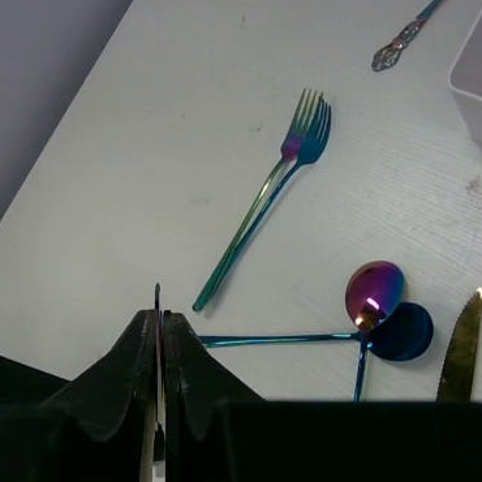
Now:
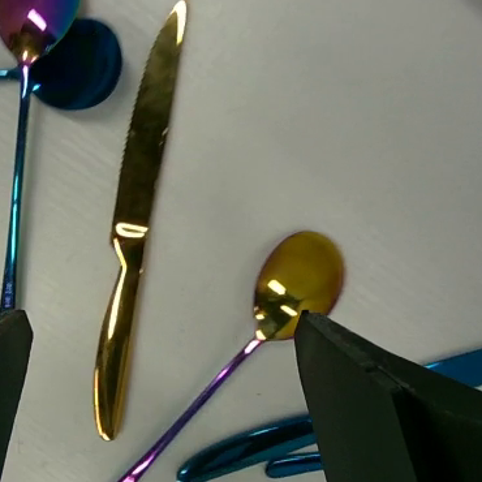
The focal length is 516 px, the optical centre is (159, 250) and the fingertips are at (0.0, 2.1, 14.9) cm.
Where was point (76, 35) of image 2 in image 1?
[399, 313]
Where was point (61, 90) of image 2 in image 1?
[388, 348]
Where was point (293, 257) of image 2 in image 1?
out of view
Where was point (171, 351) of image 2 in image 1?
out of view
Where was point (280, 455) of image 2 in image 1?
out of view
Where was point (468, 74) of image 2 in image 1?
out of view
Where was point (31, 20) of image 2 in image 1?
[369, 303]
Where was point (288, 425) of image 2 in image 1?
out of view
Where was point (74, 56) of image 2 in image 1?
[398, 326]
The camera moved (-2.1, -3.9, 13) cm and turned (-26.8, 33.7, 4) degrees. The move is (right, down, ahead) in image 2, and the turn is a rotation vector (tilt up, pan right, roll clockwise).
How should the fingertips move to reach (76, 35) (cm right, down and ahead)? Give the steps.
Same point in image 1: (399, 313)
Lens distortion: small, but the shift is too small to rely on once the turn is undone
Depth by eye ≈ 22.0 cm
Right of the camera = (x - centre x) * depth / focal length = (76 - 159) * 22.0 / 516 = -3.5 cm
Down from the camera = (y - centre y) * depth / focal length = (35 - 250) * 22.0 / 516 = -9.2 cm
Offset = (right, down, depth) - fingertips = (-3.5, -9.2, 22.0) - (0.0, 2.1, 14.9) = (-3.5, -11.3, 7.1) cm
Between the fingers? no
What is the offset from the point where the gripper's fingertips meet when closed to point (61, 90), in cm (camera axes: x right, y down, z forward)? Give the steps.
Same point in image 1: (388, 348)
Lens distortion: small
With the camera's turn undone = (388, 348) rotated by (26.8, -33.7, -4) degrees = (64, 91)
Disparity in x = 64 - 61 = 3 px, too small to triangulate
Depth by eye ≈ 22.7 cm
Right of the camera = (x - centre x) * depth / focal length = (61 - 159) * 22.7 / 516 = -4.3 cm
Down from the camera = (y - centre y) * depth / focal length = (90 - 250) * 22.7 / 516 = -7.0 cm
Offset = (right, down, depth) - fingertips = (-4.3, -7.0, 22.7) - (0.0, 2.1, 14.9) = (-4.3, -9.1, 7.8) cm
Between the fingers? no
